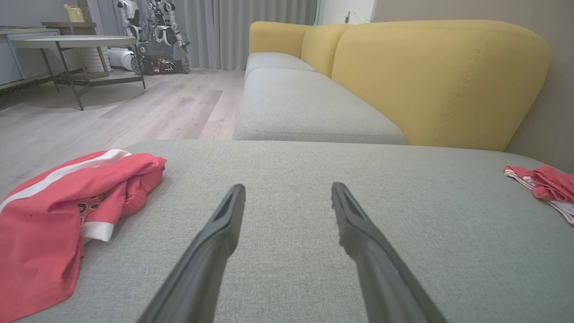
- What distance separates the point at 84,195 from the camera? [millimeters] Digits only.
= 222
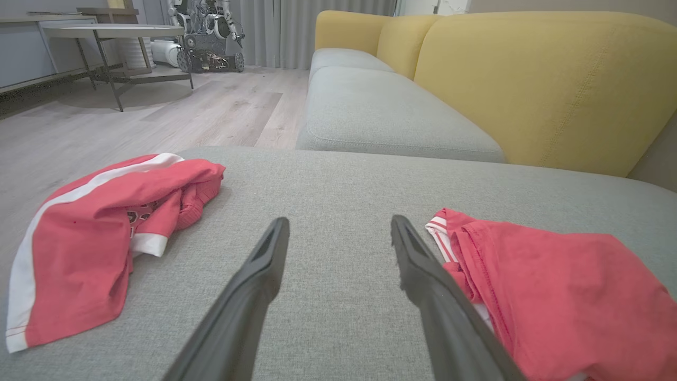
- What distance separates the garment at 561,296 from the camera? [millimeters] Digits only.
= 190
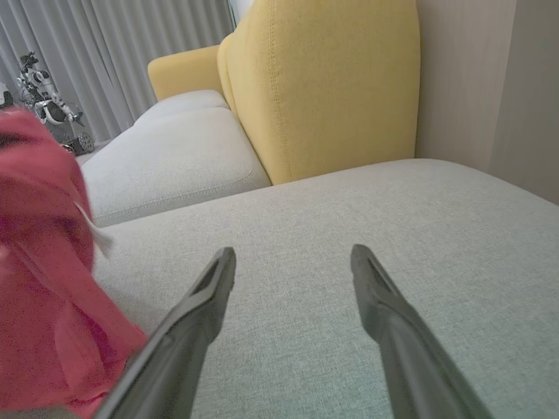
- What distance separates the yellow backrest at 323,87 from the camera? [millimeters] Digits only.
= 515
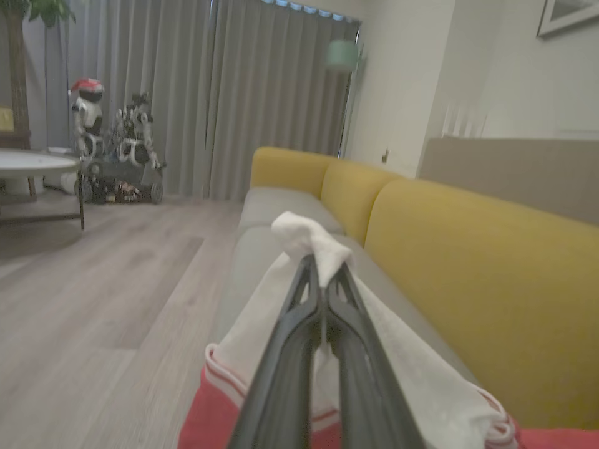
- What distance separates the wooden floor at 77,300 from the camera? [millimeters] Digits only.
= 1281
